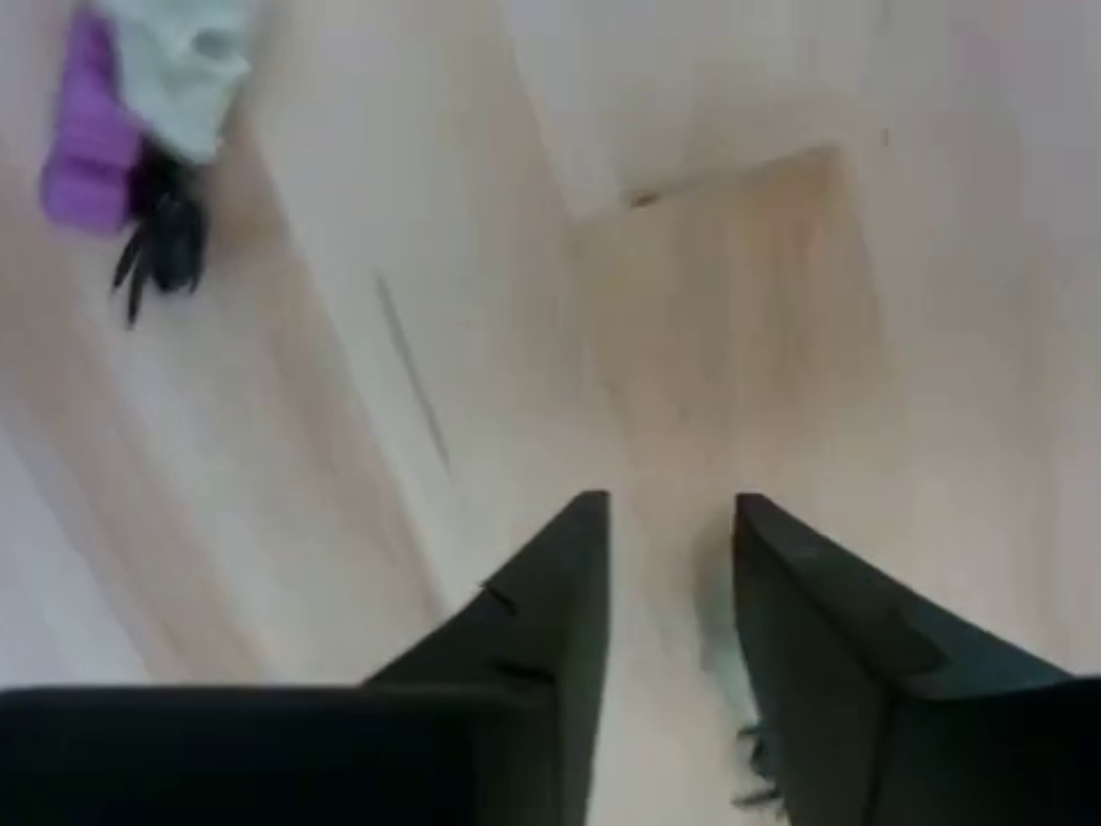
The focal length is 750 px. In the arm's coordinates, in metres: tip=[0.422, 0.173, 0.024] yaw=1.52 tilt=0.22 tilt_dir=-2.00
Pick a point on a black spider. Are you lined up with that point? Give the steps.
Black spider: pixel (164, 255)
Spot straight below the gripper: (696, 480)
Gap right in the image: about -0.091 m
Gap up in the image: about 0.037 m
Image right, in the arm's axes = (cos(yaw), sin(yaw)) = (cos(1.52), sin(1.52)) = (0.051, 0.999)
Image up, in the arm's axes = (-sin(yaw), cos(yaw)) = (-0.999, 0.051)
Move = gap right * image right + gap up * image up = -0.091 * (0.051, 0.999) + 0.037 * (-0.999, 0.051) = (-0.042, -0.089) m
Goal = tip + move = (0.422, 0.173) + (-0.042, -0.089) = (0.380, 0.084) m
Length of the move = sqrt((-0.042)^2 + (-0.089)^2) = 0.098 m
Lined up (within 0.02 m)? 0.098 >= 0.02, so no
